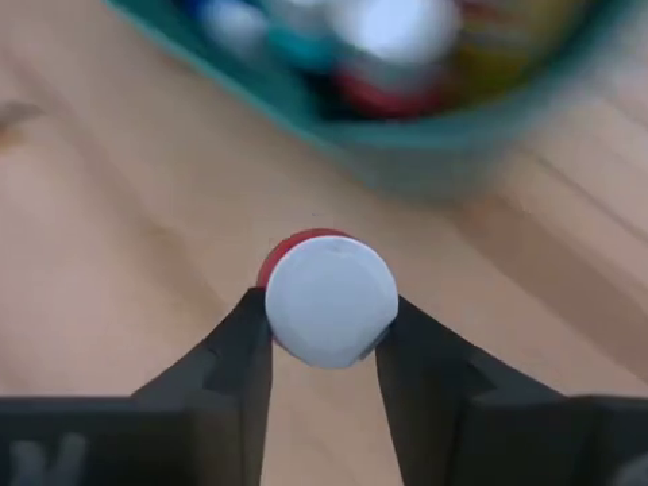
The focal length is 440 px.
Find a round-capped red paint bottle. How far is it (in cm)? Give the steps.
Position in the image: (328, 300)
Edges: (286, 349), (362, 243)
Size in pixels = √((362 - 286)² + (349 - 243)²) = 130 px
Actual size ≈ 2.6 cm
Distance from the camera = focal length · actual size / size in pixels = 440 · 2.6 / 130 = 8.8 cm
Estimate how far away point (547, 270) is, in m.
0.191
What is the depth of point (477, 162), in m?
0.203
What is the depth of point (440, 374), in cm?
6.8
